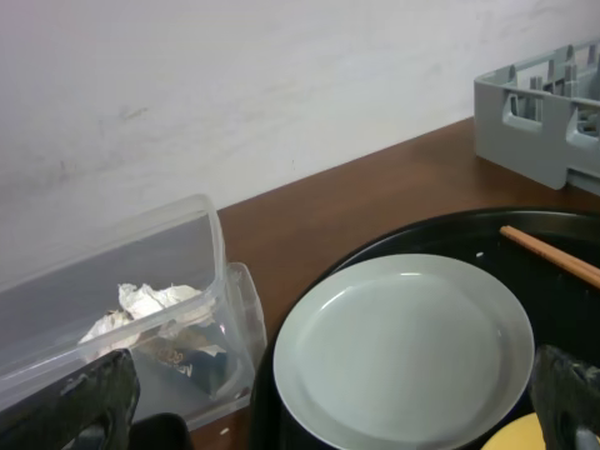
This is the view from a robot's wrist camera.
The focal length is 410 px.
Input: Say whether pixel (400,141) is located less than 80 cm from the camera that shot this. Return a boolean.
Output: true
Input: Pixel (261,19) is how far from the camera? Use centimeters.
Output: Depth: 54.6 cm.
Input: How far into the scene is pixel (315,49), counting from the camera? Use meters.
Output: Depth: 0.577 m.
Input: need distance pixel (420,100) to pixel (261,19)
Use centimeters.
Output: Approximately 27.6 cm.
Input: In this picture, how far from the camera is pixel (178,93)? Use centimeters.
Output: 55.9 cm from the camera.
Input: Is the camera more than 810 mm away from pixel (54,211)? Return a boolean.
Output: false
